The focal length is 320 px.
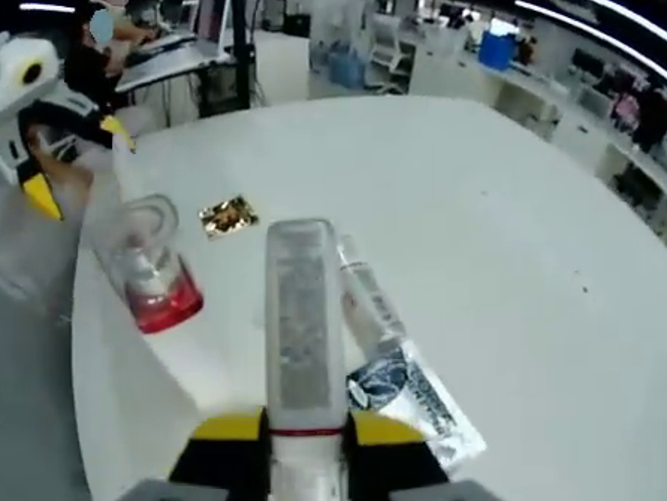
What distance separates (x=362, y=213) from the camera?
1.313 ft

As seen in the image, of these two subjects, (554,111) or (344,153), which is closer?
(344,153)

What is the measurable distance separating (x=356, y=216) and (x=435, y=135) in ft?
1.23

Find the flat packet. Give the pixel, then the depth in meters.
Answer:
(413, 401), 0.223 meters

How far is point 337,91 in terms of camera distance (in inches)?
123.08

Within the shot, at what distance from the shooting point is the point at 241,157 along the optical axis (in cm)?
49.0

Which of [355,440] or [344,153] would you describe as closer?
[355,440]

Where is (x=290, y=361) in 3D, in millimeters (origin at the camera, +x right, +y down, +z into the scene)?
(-14, 38, 103)

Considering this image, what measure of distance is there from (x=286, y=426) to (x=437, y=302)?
9.54 inches

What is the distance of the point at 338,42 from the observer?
137.02 inches

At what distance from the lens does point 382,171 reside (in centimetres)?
48.4

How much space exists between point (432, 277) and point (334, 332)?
0.24 metres

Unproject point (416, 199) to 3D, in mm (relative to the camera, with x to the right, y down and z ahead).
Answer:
(118, -73, 435)

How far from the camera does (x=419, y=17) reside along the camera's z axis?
154.75 inches

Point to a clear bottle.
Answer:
(301,322)

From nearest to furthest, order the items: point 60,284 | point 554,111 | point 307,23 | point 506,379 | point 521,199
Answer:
point 506,379, point 60,284, point 521,199, point 554,111, point 307,23

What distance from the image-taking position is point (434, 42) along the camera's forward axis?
2.37 m

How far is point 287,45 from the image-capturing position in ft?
5.79

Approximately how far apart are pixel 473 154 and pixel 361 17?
3580mm
